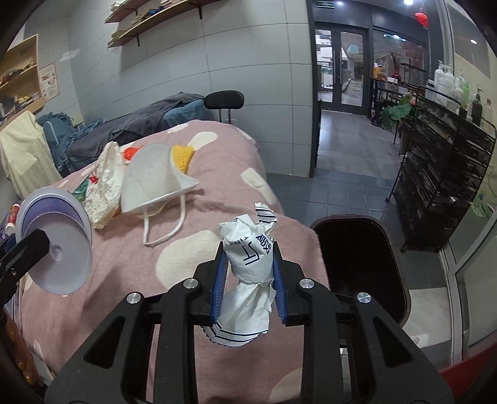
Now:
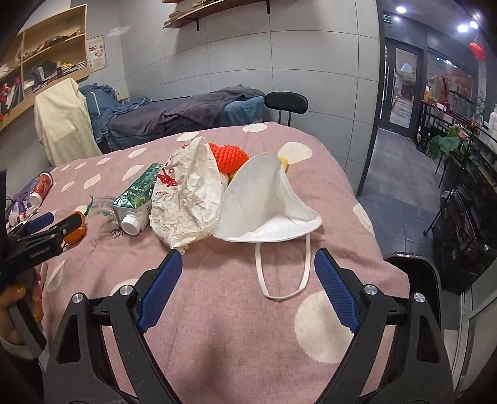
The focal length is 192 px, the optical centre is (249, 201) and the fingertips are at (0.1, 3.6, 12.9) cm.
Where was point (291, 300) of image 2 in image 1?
[160, 245]
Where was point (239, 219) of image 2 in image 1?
[142, 197]
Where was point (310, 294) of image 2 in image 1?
[176, 240]
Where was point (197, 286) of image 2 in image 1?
[109, 249]
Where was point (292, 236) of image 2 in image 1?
[163, 198]
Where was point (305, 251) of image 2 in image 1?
[181, 210]
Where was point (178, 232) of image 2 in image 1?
[97, 212]
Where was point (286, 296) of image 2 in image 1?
[155, 242]
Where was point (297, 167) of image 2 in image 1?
[201, 151]
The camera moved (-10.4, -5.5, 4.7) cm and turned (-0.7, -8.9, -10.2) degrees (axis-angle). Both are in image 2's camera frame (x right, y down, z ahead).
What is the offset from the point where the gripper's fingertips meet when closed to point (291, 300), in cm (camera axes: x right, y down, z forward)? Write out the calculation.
In image 1: (160, 245)
Lens distortion: too large to triangulate
Estimated depth ≈ 14.2 cm
Right of the camera ≈ 3.5 cm
Down from the camera ≈ 8.3 cm
Offset = (right, down, depth) − fingertips = (3.5, 8.3, 14.2) − (0.1, 3.6, 12.9) = (3.4, 4.7, 1.3) cm
Is that point where the fingertips would close? no
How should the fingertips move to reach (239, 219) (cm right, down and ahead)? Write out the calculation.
In image 1: (142, 197)
Lens distortion: too large to triangulate
Estimated depth ≈ 20.6 cm
Right of the camera = (x − centre x) × depth / focal length = (239 − 249) × 20.6 / 192 = -1.1 cm
Down from the camera = (y − centre y) × depth / focal length = (219 − 201) × 20.6 / 192 = 1.9 cm
Offset = (right, down, depth) − fingertips = (-1.1, 1.9, 20.6) − (0.1, 3.6, 12.9) = (-1.2, -1.7, 7.7) cm
Is that point where the fingertips would close? no
